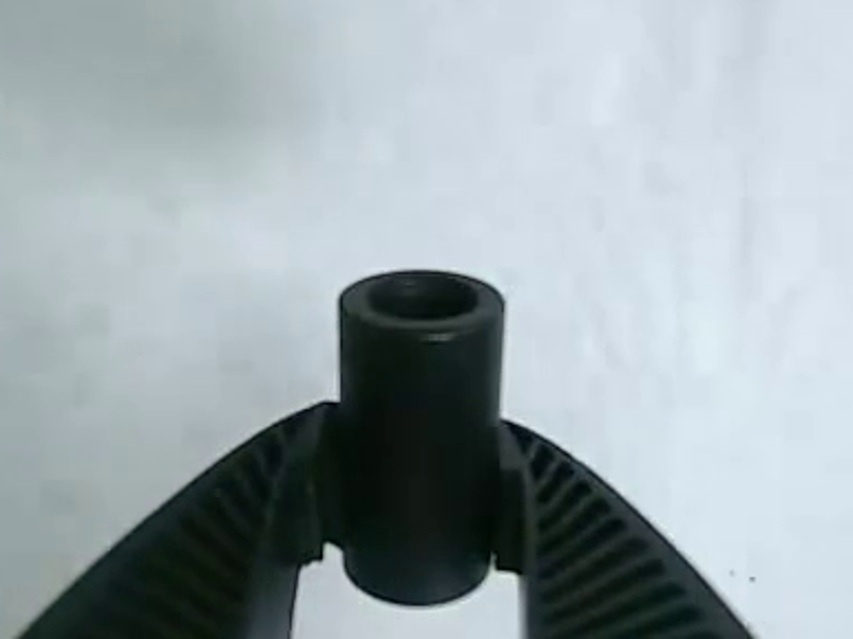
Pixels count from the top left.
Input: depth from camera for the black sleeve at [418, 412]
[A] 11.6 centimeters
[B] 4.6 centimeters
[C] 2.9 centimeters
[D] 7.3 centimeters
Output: [A] 11.6 centimeters
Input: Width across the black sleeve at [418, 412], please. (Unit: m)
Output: 0.020 meters
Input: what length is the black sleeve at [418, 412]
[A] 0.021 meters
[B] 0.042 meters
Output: [B] 0.042 meters
